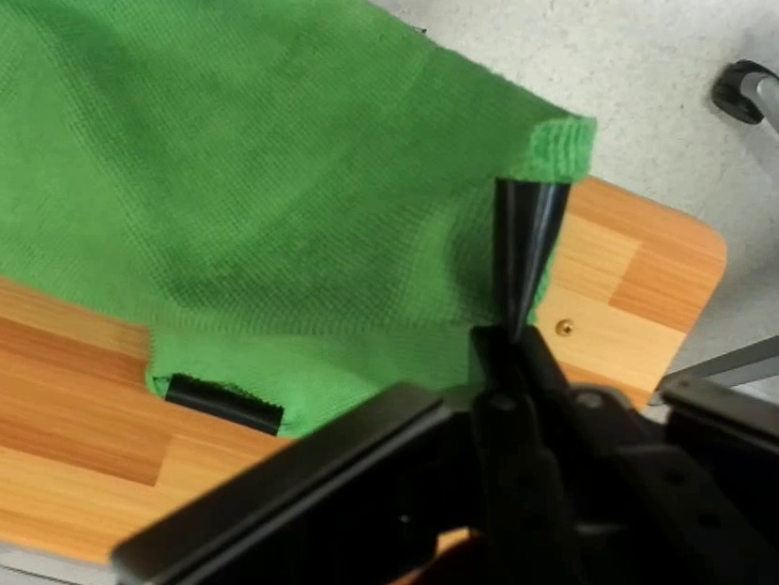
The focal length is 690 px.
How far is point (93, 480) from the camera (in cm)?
30.6
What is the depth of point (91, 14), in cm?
22.9
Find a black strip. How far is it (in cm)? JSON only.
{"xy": [191, 392], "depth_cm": 28.4}
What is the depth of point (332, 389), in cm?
28.7
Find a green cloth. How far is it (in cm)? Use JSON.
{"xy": [187, 146], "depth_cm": 23.8}
